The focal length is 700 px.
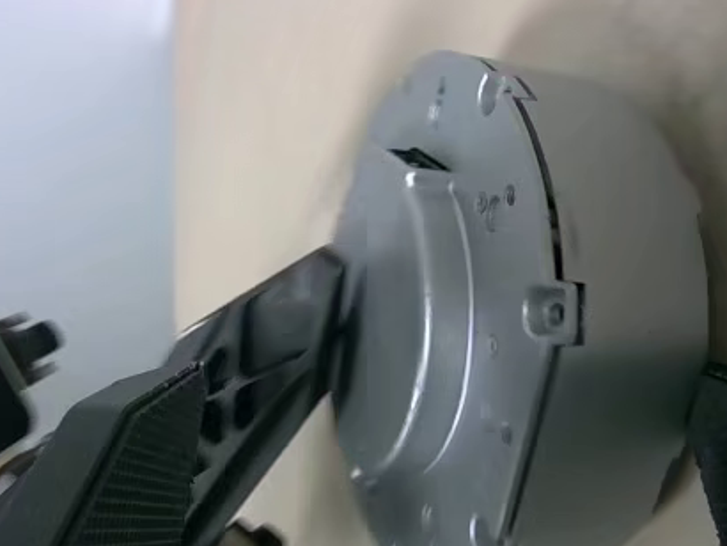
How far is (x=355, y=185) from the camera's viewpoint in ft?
0.43

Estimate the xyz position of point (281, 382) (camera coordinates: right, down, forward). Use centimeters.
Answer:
(-1.5, 2.1, 13.0)

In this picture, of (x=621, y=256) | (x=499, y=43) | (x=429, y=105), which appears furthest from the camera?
(x=499, y=43)

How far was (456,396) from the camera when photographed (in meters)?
0.10

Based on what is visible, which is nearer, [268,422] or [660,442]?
[660,442]

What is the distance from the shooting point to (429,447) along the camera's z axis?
104 mm

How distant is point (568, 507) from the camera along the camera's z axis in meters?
0.09

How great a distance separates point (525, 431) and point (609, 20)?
0.261 ft

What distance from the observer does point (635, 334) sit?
0.268ft

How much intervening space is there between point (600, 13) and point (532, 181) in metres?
0.06

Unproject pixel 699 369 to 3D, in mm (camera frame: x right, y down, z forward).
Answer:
(42, 12, 87)

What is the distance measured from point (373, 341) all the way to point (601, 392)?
5.0 cm

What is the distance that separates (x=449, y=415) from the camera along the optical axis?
0.10 meters

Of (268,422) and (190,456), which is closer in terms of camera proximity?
(190,456)

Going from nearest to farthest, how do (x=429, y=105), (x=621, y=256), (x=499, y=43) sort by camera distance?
1. (x=621, y=256)
2. (x=429, y=105)
3. (x=499, y=43)

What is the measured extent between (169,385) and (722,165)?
0.272 feet

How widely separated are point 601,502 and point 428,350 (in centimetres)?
3.0

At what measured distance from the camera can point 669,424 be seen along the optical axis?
0.290 feet

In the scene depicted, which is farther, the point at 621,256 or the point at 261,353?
the point at 261,353

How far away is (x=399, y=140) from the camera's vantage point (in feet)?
0.41

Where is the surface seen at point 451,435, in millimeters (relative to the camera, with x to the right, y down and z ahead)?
(13, 23, 100)

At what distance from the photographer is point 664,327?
0.273 ft
